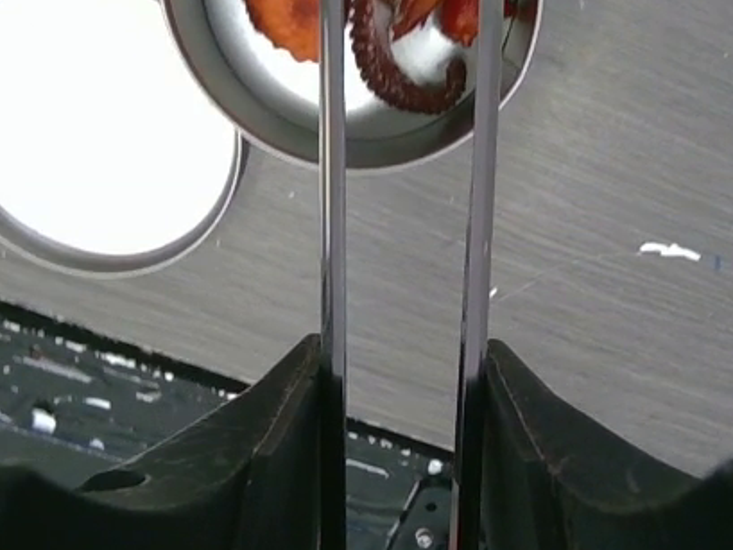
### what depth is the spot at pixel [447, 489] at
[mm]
~398 mm.

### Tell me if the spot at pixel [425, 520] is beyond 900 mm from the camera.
Nope.

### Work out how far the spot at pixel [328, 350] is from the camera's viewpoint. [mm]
~133 mm.

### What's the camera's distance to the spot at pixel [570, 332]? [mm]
~362 mm.

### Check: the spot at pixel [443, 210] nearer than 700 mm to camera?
Yep.

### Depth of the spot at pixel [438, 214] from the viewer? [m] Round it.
~0.34 m.

